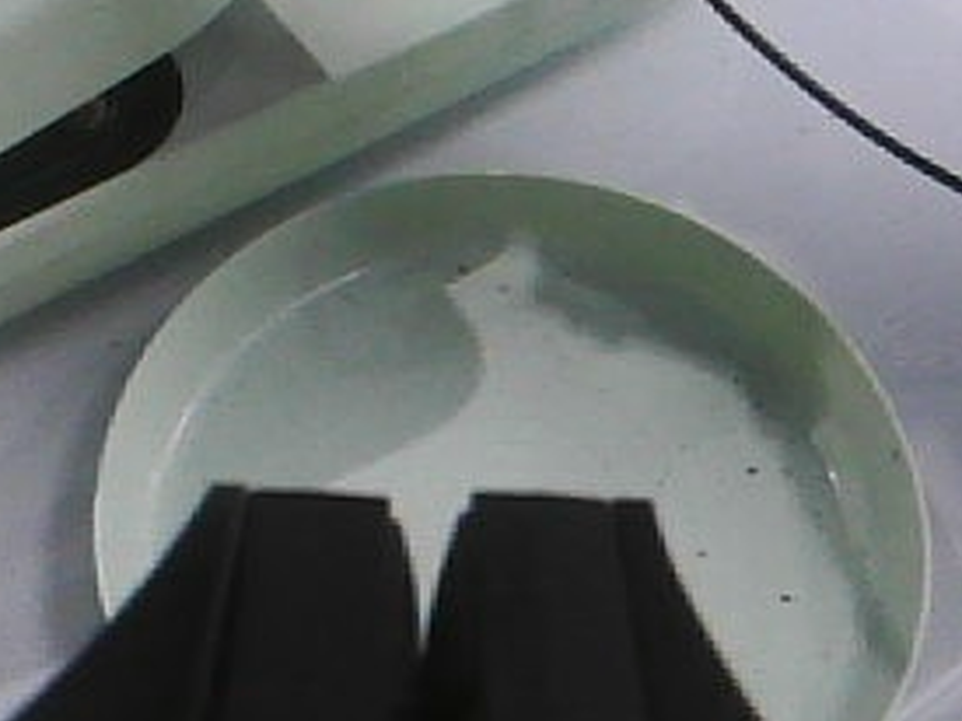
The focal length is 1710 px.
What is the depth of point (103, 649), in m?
0.091
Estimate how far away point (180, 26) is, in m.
0.368
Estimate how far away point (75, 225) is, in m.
0.383
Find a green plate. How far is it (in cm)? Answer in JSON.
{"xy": [435, 341], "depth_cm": 42.4}
